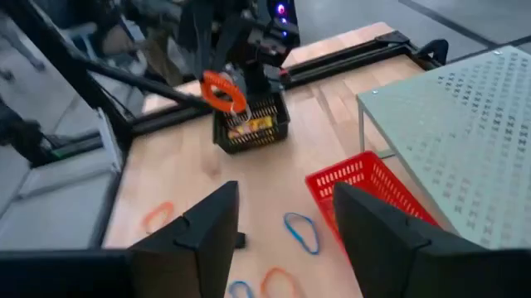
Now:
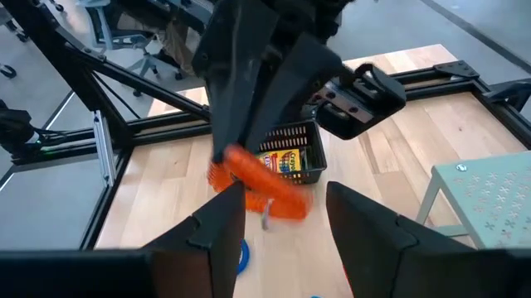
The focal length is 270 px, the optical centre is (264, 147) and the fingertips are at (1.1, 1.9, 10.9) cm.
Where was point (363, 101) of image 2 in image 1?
[279, 41]
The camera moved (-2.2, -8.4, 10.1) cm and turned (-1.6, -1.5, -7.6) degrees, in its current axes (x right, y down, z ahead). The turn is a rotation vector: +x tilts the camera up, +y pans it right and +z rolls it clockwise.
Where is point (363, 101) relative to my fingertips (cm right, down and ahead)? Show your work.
Match in image 1: (279, 41)
Lens distortion: small
Corrected for the turn = (279, 41) rotated by (1.6, 1.5, 7.6) degrees = (301, 35)
Parallax in y = 35 - 101 = -66 px
Pixels from centre = 35 - 147 = -112 px
Depth = (focal length × move down - pixels from centre × move ahead) / parallax = (270 × (-8.4) - (-112) × 10.1) / (-66) = (-2268 - (-1131.2)) / (-66) = -1136.8 / (-66) = 17.2 cm
Right of the camera = (x - centre x) × depth / focal length = (363 - 264) × 17.2 / 270 = 6.3 cm
Down from the camera = (y - centre y) × depth / focal length = (101 - 147) × 17.2 / 270 = -2.9 cm
From the fingertips = (right, down, depth) - fingertips = (6.3, -2.9, 17.2) - (1.1, 1.9, 10.9) = (5.2, -4.8, 6.3) cm
Is that point where the fingertips would close? no
